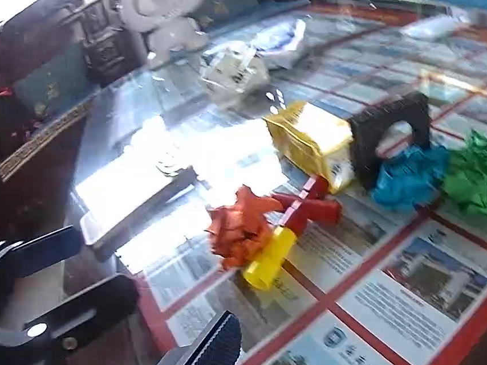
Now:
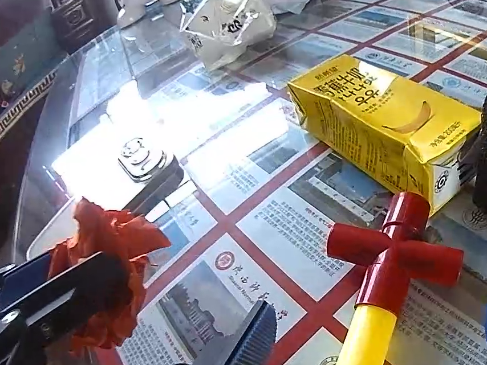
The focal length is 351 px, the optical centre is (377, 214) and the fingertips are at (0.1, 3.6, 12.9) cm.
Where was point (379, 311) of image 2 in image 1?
[285, 230]
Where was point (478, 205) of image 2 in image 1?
[363, 186]
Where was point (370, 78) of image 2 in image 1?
[311, 114]
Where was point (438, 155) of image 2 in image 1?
[331, 153]
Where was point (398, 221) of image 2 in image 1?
[307, 189]
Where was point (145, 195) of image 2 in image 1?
[172, 185]
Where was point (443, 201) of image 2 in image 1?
[343, 184]
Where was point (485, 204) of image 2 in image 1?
[365, 184]
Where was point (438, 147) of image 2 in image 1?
[332, 149]
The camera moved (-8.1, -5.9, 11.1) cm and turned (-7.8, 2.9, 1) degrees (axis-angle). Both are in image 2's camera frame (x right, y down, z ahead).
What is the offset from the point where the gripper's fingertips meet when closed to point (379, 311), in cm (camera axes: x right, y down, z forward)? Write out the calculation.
Same point in image 1: (285, 230)
Lens distortion: small
Corrected for the turn = (285, 230) rotated by (7.8, -2.9, -1) degrees = (265, 184)
Shift in y = 184 - 311 = -127 px
Pixels from centre = 184 - 214 = -30 px
Depth = (focal length * move down - pixels from centre * move ahead) / shift = (351 * (-5.9) - (-30) * 11.1) / (-127) = (-2070.9 - (-333)) / (-127) = -1737.9 / (-127) = 13.7 cm
Right of the camera = (x - centre x) * depth / focal length = (379 - 377) * 13.7 / 351 = 0.1 cm
Down from the camera = (y - centre y) * depth / focal length = (311 - 214) * 13.7 / 351 = 3.8 cm
Offset = (right, down, depth) - fingertips = (0.1, 3.8, 13.7) - (0.1, 3.6, 12.9) = (0.0, 0.2, 0.8) cm
Between the fingers? maybe
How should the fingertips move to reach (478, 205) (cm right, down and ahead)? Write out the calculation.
Same point in image 1: (363, 186)
Lens distortion: small
Corrected for the turn = (363, 186) rotated by (7.8, -2.9, -1) degrees = (344, 137)
Shift in x = 344 - 478 = -134 px
Pixels from centre = 344 - 377 = -33 px
Depth = (focal length * move right - pixels from centre * move ahead) / shift = (351 * (-8.1) - (-33) * 11.1) / (-134) = (-2843.1 - (-366.3)) / (-134) = -2476.8 / (-134) = 18.5 cm
Right of the camera = (x - centre x) * depth / focal length = (478 - 377) * 18.5 / 351 = 5.3 cm
Down from the camera = (y - centre y) * depth / focal length = (205 - 214) * 18.5 / 351 = -0.5 cm
Offset = (right, down, depth) - fingertips = (5.3, -0.5, 18.5) - (0.1, 3.6, 12.9) = (5.2, -4.1, 5.6) cm
Between the fingers? no
